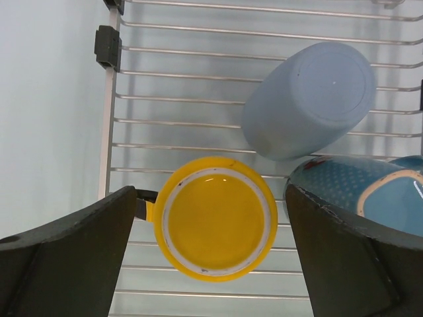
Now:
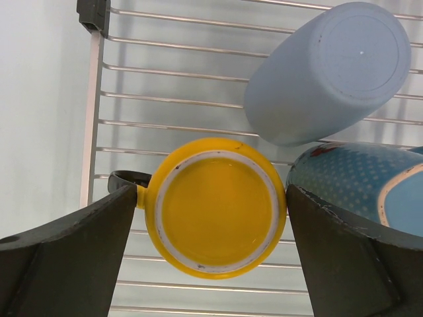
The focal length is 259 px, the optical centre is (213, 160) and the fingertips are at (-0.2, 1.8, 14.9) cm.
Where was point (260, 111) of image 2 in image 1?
[254, 132]
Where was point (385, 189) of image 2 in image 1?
[363, 196]
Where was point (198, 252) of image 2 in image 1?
[201, 258]
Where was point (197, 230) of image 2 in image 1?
[200, 236]
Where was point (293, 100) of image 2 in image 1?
[280, 122]
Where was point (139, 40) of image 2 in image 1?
[146, 72]
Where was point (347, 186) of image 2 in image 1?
[333, 195]
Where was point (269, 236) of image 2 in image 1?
[263, 241]
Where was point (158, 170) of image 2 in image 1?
[164, 187]
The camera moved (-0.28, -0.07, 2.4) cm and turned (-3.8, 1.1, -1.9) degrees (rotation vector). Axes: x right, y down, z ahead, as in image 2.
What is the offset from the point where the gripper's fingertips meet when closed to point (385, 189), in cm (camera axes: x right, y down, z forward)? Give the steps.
In image 1: (363, 196)
Lens distortion: small
Corrected for the turn = (363, 196) rotated by (3.8, -1.1, 1.9) degrees = (354, 183)
Disparity in x = 354 - 385 = -31 px
Pixels from centre = 354 - 213 = 141 px
Depth = (focal length · move right - pixels from centre · move ahead) / disparity = (259 · (-0.28) - 141 · 2.4) / (-31) = (-72.52 - 338.4) / (-31) = -410.92 / (-31) = 13.3 cm
Right of the camera = (x - centre x) · depth / focal length = (385 - 213) · 13.3 / 259 = 8.8 cm
Down from the camera = (y - centre y) · depth / focal length = (189 - 160) · 13.3 / 259 = 1.5 cm
Offset = (right, down, depth) - fingertips = (8.8, 1.5, 13.3) - (-0.2, 1.8, 14.9) = (9.0, -0.3, -1.6) cm
Between the fingers? no
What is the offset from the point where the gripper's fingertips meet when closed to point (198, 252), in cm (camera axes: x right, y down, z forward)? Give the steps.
In image 1: (201, 258)
Lens distortion: small
Corrected for the turn = (201, 258) rotated by (3.8, -1.1, 1.9) degrees = (193, 238)
Disparity in y = 238 - 252 = -14 px
Pixels from centre = 238 - 160 = 78 px
Depth = (focal length · move down - pixels from centre · move ahead) / disparity = (259 · (-0.07) - 78 · 2.4) / (-14) = (-18.13 - 187.2) / (-14) = -205.33 / (-14) = 14.7 cm
Right of the camera = (x - centre x) · depth / focal length = (198 - 213) · 14.7 / 259 = -0.9 cm
Down from the camera = (y - centre y) · depth / focal length = (252 - 160) · 14.7 / 259 = 5.2 cm
Offset = (right, down, depth) - fingertips = (-0.9, 5.2, 14.7) - (-0.2, 1.8, 14.9) = (-0.7, 3.4, -0.2) cm
Between the fingers? no
